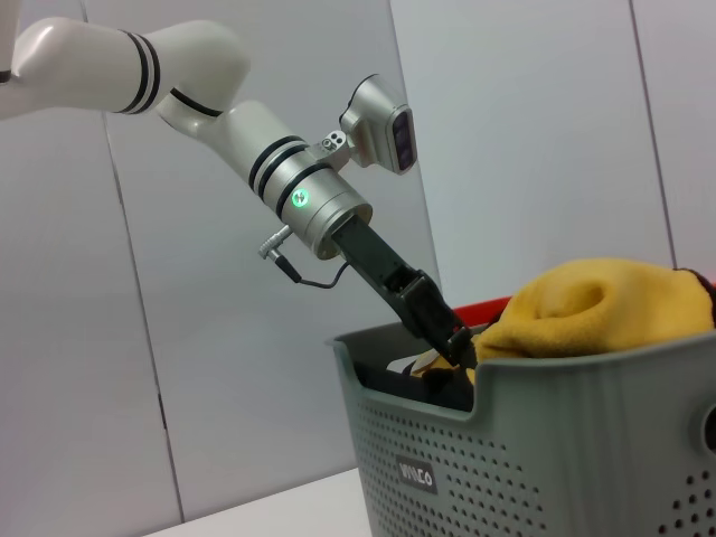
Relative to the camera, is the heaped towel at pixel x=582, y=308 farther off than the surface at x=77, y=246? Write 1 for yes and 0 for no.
0

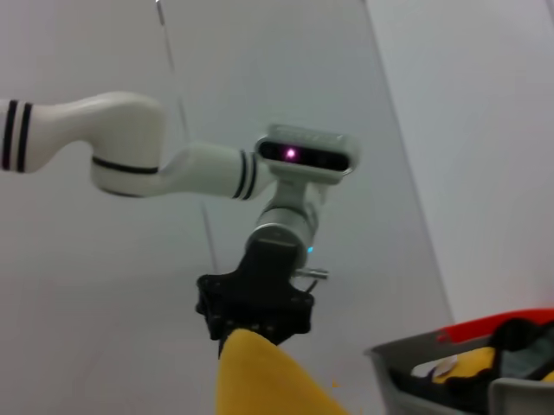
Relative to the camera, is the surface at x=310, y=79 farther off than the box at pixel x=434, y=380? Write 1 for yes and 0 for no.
1

